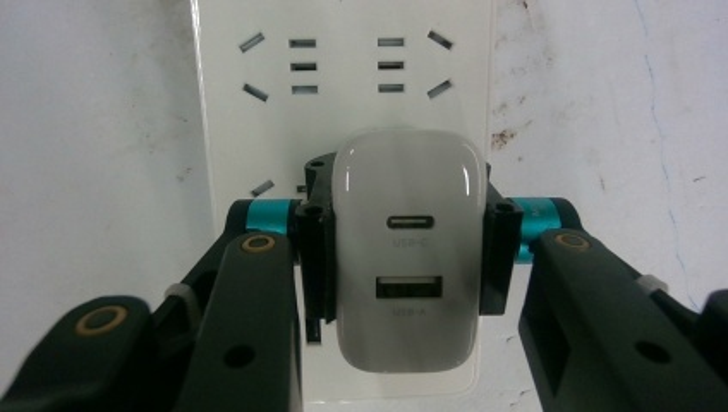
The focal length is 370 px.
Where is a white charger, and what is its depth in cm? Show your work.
Pixel: (407, 179)
Edges: (408, 129), (408, 371)
Size in pixels = 371 − 129 = 242 px
Physical size ≈ 5.7 cm
Distance = focal length × physical size ÷ size in pixels = 370 × 5.7 ÷ 242 = 8.7 cm
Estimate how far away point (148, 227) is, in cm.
14.5
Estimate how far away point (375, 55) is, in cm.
10.7
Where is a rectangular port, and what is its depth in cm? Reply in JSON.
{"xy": [397, 222], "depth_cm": 8.1}
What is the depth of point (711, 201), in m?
0.151
